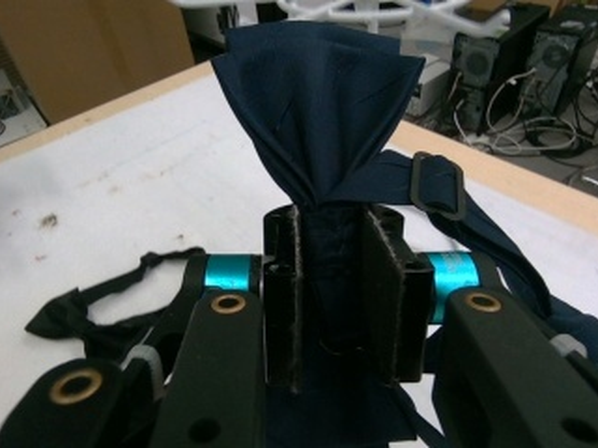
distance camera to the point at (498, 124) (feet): 5.3
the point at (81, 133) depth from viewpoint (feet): 1.8
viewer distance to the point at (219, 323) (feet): 0.2
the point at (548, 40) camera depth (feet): 4.6
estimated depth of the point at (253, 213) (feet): 1.3
